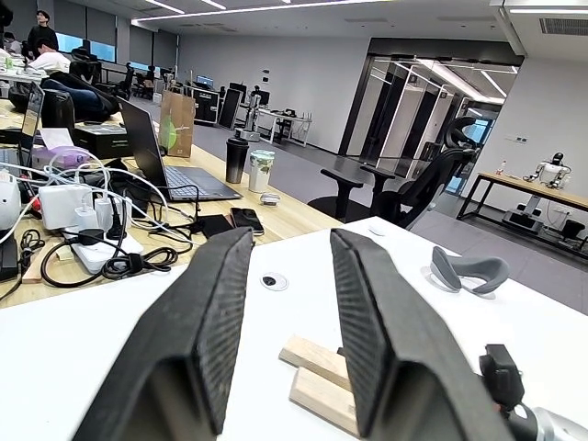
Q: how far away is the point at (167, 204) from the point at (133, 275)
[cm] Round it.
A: 32
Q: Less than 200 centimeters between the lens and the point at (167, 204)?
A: yes
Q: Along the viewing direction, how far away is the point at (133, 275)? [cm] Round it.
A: 48
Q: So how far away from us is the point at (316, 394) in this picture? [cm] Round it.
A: 35
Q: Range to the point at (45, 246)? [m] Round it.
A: 0.48
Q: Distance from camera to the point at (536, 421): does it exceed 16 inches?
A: no
